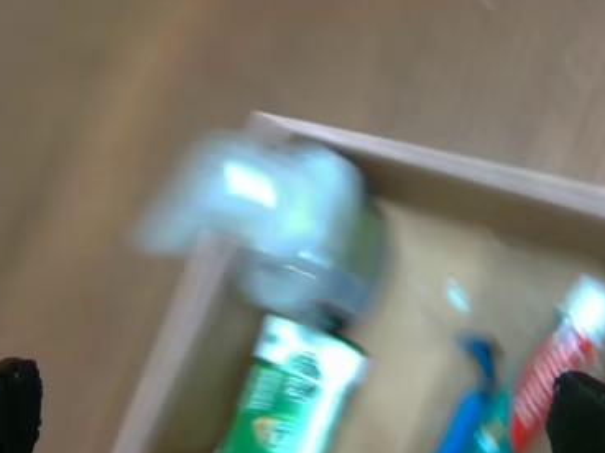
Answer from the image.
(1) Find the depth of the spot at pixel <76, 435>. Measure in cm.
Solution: 39.0 cm
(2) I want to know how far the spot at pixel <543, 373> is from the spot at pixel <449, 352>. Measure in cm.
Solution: 5.2 cm
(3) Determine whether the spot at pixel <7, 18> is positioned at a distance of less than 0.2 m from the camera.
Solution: nope
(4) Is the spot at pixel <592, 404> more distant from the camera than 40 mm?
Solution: yep
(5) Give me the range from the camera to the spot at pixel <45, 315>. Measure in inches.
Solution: 17.0 in
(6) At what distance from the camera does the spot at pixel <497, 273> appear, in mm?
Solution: 315 mm
